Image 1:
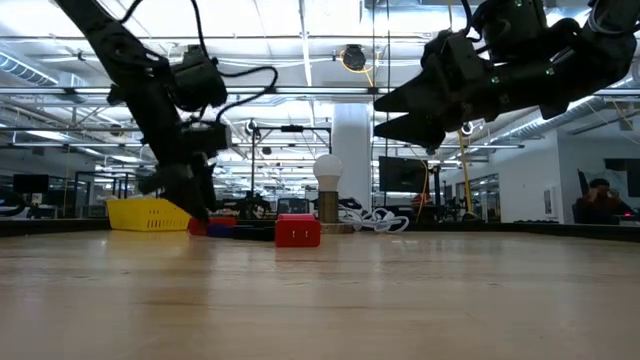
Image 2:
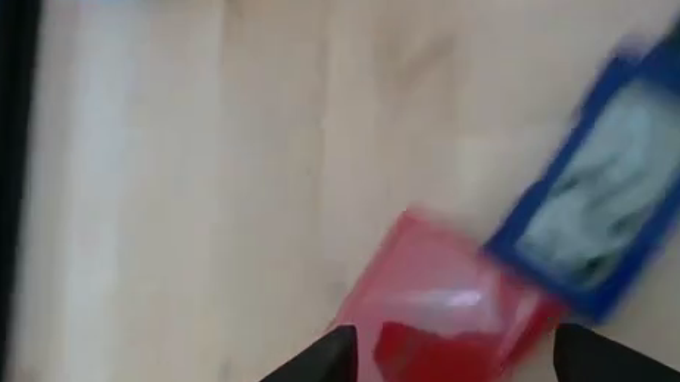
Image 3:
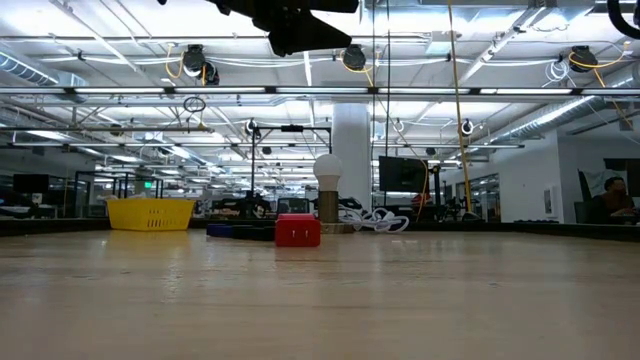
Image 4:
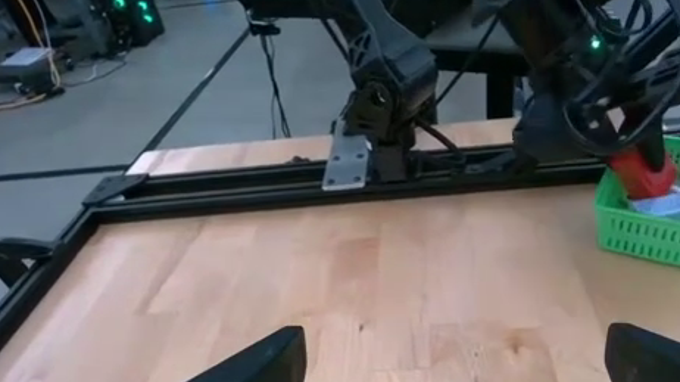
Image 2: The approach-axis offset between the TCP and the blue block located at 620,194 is 1.8 centimetres.
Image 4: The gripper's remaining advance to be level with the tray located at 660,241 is 30.3 centimetres.
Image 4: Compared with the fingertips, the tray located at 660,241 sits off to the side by 20.9 centimetres right.
